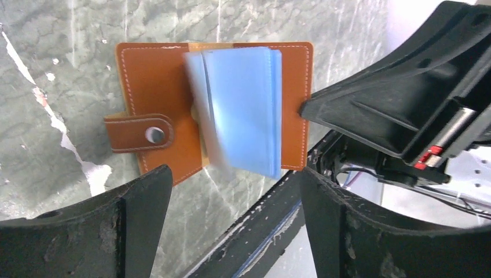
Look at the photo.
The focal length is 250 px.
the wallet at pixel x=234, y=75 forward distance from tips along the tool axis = 5 cm
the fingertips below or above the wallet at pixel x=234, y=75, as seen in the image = below
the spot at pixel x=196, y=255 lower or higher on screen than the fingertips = lower
